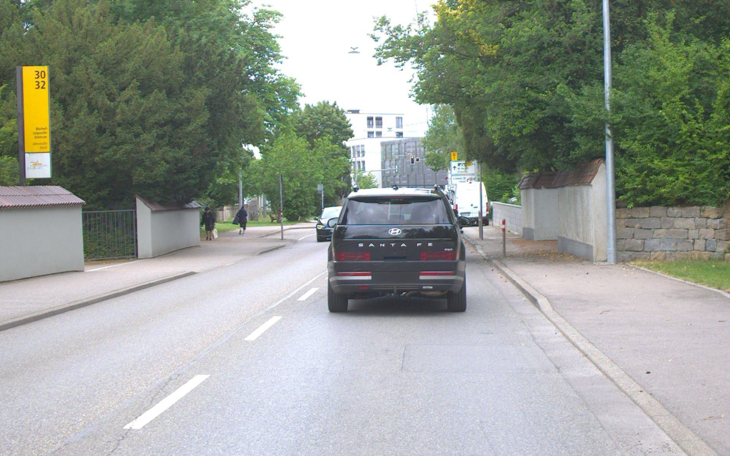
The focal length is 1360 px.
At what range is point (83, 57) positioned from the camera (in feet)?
137

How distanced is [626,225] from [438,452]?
20.8 m

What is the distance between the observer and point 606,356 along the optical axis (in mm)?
13669

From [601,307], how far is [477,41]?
13430mm

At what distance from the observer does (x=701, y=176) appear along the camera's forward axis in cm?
2773

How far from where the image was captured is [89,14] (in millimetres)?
43324

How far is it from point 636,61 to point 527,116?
2681 mm

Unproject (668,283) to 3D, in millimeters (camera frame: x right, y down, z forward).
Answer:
(5364, 965, 24084)

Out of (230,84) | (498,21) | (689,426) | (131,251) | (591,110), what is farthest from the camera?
(230,84)

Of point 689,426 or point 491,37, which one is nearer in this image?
point 689,426

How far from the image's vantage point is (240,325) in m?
18.1

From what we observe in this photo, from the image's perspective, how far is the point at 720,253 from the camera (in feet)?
89.0

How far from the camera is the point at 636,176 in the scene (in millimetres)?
28602

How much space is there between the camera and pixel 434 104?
117 ft

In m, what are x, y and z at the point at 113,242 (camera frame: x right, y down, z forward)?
(-7.93, 0.46, 42.87)

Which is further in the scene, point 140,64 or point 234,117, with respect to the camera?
point 234,117

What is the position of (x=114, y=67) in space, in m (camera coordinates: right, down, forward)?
(-7.80, -4.97, 42.35)

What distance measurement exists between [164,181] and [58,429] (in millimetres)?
33280

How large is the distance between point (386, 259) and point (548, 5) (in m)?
15.2

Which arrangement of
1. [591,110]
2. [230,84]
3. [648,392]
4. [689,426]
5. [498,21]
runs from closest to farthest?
[689,426]
[648,392]
[591,110]
[498,21]
[230,84]

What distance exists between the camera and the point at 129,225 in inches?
1701

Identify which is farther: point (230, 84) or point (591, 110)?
point (230, 84)

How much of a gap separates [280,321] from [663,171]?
12135 mm
